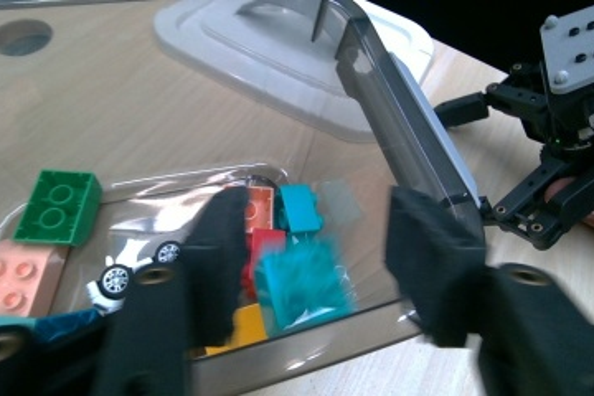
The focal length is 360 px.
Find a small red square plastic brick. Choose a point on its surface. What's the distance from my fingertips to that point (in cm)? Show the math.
Where the fingertips would meet: pixel (317, 222), depth ≈ 11.4 cm
Small red square plastic brick: pixel (15, 284), depth ≈ 19.1 cm
Ahead = object depth - fingertip depth = 19.1 - 11.4 = 7.7 cm
Right of the fingertips ≈ -15.6 cm
Down from the fingertips ≈ 3.9 cm
Distance = √(ahead² + right² + down²) = √(7.7² + (-15.6)² + 3.9²) = 17.8 cm
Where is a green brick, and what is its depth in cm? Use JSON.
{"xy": [56, 221], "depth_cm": 21.1}
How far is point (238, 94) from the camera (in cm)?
30.5
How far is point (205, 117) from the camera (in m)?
0.289
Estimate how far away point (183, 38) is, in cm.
32.2
